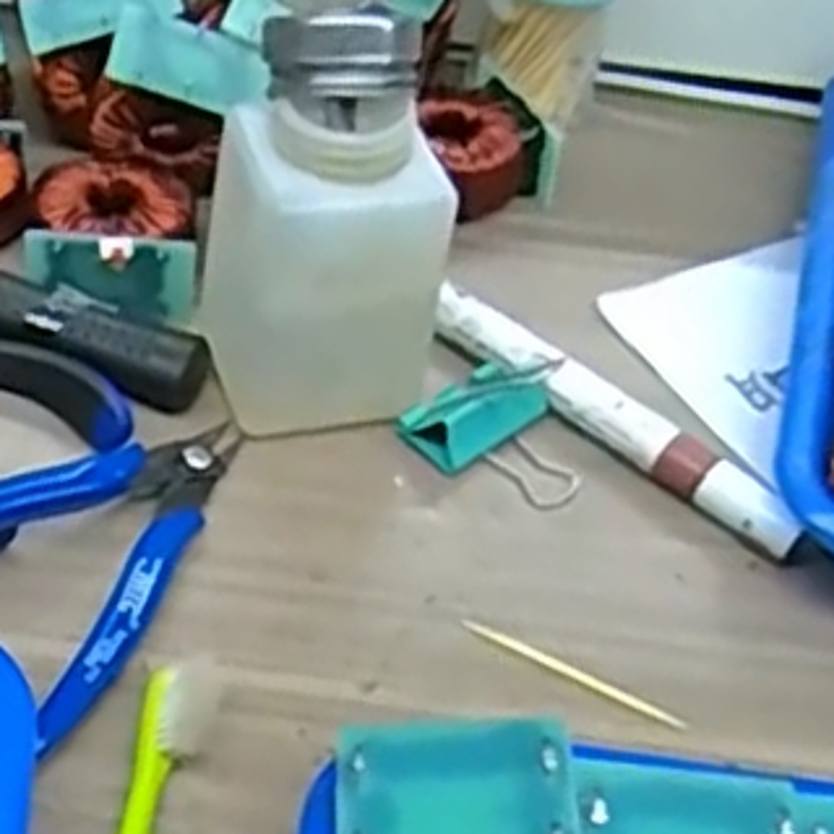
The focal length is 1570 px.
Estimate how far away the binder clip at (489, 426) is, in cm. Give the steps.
Endpoints: (397, 420), (579, 488)
True size ≈ 5.5 cm
Apparent size = √((579 - 397)² + (488 - 420)²) = 194 px
Distance = focal length × true size / apparent size = 1570 × 5.5 / 194 = 44.5 cm
